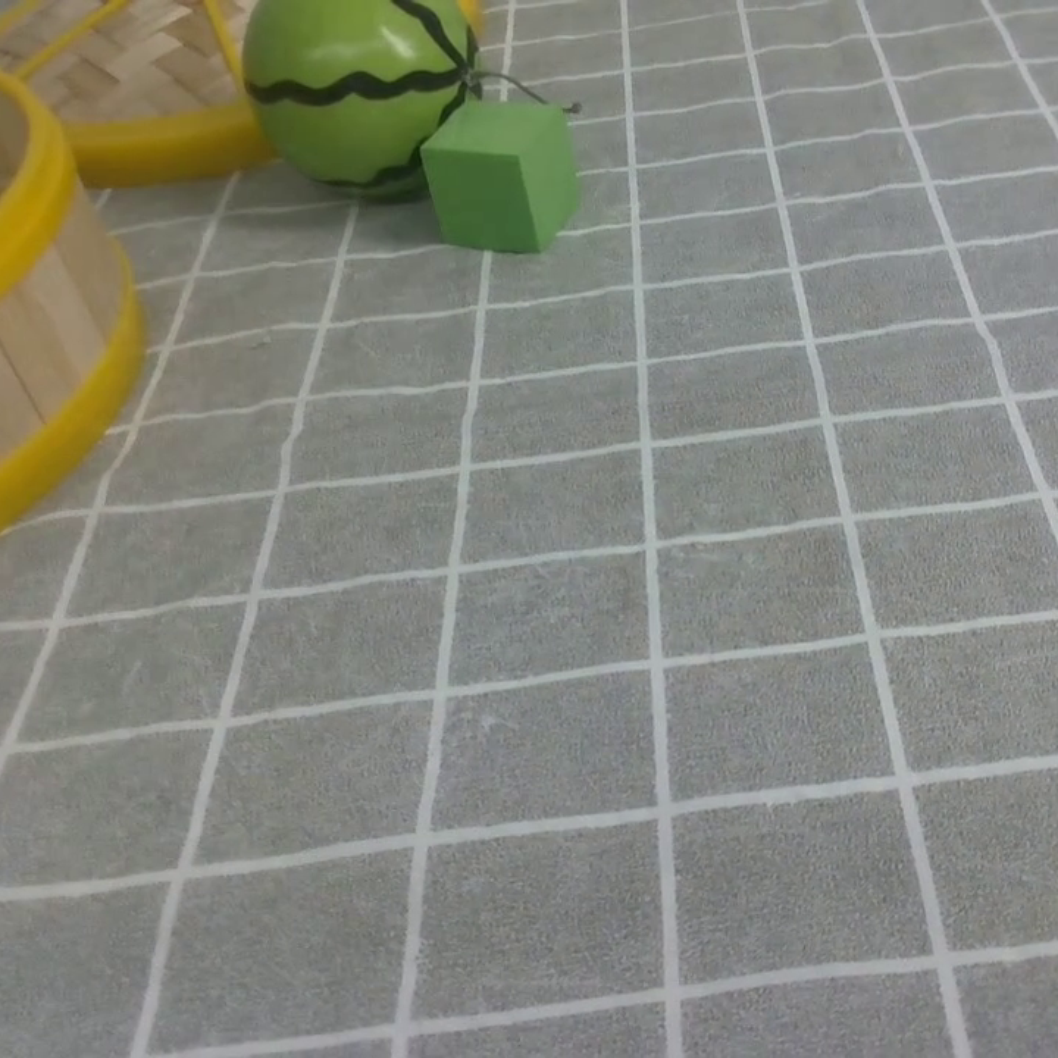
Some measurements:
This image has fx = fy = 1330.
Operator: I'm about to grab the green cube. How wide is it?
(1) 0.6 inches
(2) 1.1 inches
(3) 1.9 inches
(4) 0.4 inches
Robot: 3
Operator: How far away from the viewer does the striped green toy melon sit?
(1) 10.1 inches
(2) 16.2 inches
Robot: 2
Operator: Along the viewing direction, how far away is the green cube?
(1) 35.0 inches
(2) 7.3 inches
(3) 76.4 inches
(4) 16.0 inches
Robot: 4
